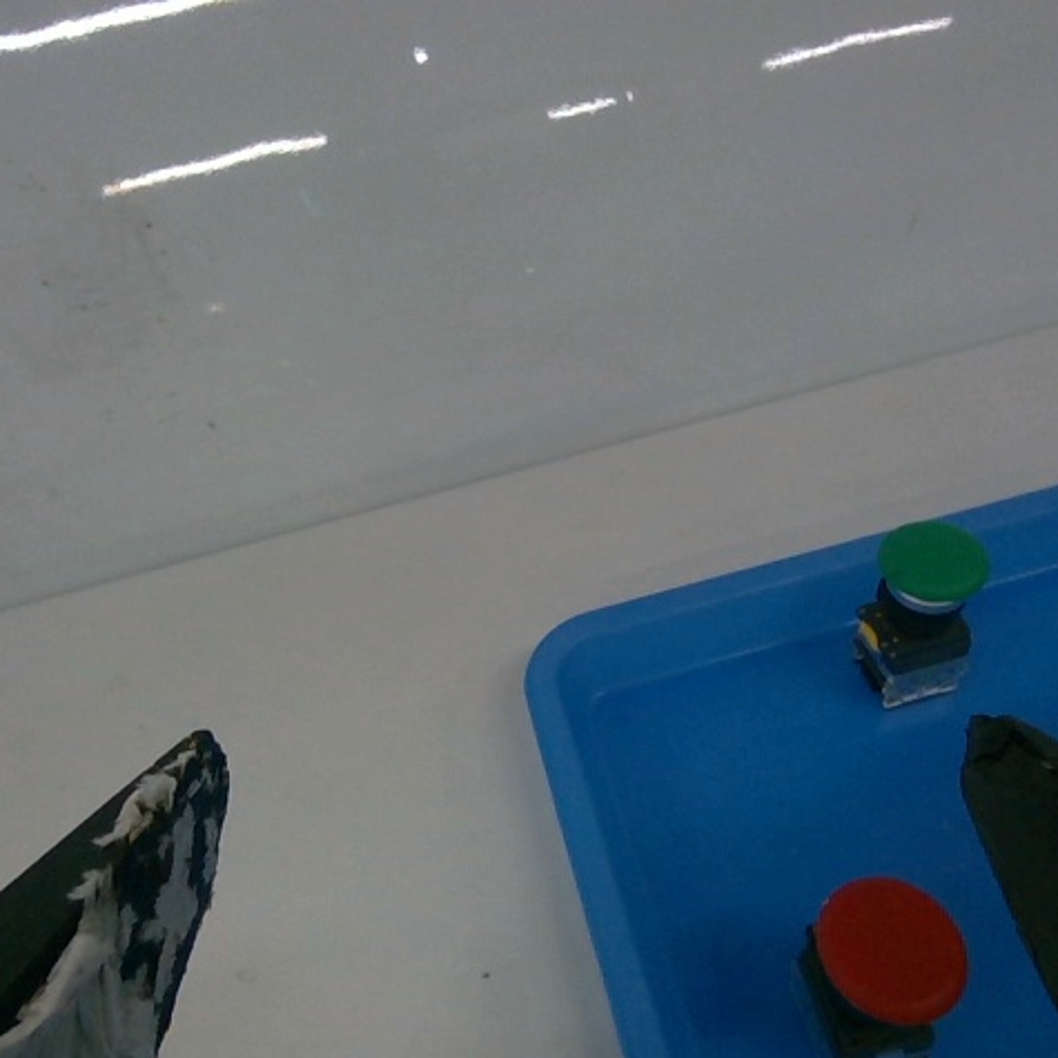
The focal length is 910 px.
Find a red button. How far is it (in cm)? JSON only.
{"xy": [887, 941], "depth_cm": 24.2}
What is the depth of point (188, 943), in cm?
9.1
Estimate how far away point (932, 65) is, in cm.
48.4
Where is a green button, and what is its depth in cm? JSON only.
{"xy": [932, 562], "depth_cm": 33.2}
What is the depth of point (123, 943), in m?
0.078
